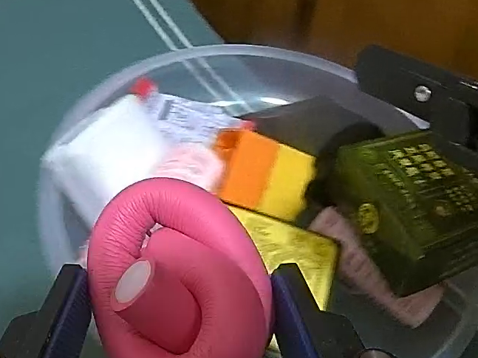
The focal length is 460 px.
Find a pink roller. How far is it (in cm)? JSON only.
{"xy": [203, 271], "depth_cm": 10.3}
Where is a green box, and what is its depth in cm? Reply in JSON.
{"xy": [425, 218], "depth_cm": 16.1}
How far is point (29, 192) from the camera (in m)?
0.237
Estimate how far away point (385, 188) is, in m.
0.173
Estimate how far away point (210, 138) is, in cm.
22.9
